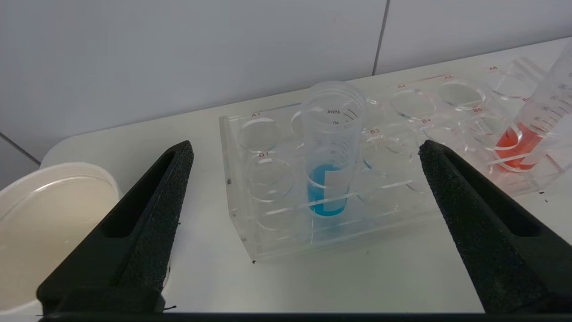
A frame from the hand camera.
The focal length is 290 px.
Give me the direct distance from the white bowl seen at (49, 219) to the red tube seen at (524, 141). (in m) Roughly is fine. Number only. 0.31
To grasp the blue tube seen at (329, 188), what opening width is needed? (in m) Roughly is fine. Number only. 0.03
